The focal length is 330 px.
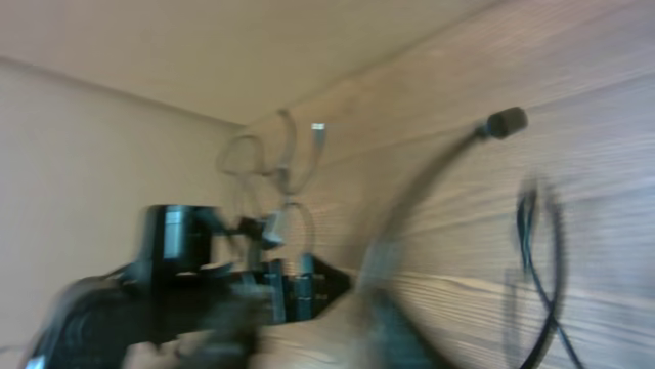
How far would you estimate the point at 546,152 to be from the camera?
0.386 meters

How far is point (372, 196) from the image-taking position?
57.6 cm

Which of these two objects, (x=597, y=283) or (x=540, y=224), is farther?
(x=540, y=224)

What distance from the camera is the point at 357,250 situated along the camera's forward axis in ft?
1.920

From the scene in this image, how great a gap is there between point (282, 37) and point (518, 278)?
0.492 metres

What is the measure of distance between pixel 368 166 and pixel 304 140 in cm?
20.7

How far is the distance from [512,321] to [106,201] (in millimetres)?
864

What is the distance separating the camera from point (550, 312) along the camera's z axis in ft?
1.192

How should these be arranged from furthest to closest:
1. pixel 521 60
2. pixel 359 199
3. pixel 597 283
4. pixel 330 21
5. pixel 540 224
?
1. pixel 359 199
2. pixel 330 21
3. pixel 521 60
4. pixel 540 224
5. pixel 597 283

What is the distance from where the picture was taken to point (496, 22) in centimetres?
44.9

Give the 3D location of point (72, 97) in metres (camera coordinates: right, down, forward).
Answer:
(-0.595, -0.200, 0.774)

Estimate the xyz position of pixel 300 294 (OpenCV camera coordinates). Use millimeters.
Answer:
(-25, 114, 340)

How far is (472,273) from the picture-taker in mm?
432

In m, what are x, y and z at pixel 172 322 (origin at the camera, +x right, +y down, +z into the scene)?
(-0.137, 0.125, 0.297)

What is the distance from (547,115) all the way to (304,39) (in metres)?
0.378

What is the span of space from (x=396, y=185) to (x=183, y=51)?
45.1 centimetres

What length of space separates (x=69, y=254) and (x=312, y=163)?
23.10 inches

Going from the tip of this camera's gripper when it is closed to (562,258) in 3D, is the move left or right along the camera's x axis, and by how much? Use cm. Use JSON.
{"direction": "right", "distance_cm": 26.1}

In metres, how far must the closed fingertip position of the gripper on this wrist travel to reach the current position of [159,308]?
0.258

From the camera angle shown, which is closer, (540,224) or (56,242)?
(540,224)

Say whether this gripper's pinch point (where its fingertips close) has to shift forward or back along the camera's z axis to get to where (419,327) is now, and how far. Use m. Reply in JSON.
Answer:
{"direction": "back", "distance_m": 0.025}

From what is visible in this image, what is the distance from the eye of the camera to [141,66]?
0.654m

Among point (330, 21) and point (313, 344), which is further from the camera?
point (313, 344)

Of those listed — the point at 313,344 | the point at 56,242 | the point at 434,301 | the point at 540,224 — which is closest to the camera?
the point at 540,224

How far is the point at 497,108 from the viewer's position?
17.09 inches

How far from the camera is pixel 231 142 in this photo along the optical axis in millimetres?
1029

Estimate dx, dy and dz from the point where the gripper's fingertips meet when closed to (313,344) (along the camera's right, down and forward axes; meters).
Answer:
(-0.021, 0.277, 0.543)
